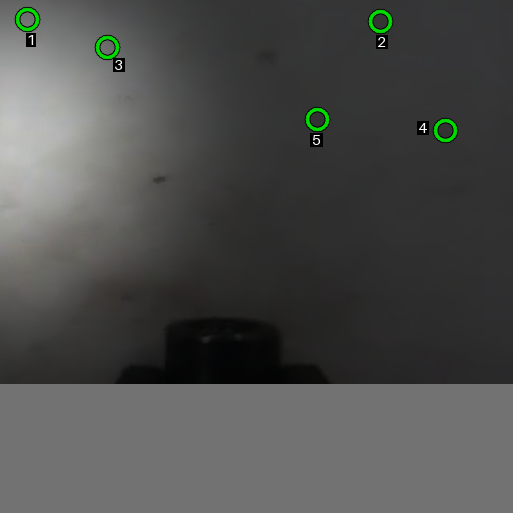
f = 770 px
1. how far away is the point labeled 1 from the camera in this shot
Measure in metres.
That's 0.137 m.
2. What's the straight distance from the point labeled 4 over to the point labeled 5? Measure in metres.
Roughly 0.024 m in a straight line.
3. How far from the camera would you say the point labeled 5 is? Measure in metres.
0.141 m, roughly.
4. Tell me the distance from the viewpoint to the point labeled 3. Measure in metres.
Around 0.138 m.
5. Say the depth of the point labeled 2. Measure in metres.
Around 0.142 m.
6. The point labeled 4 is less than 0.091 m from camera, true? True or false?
False.
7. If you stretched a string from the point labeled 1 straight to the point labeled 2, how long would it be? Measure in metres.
That's roughly 0.064 m.
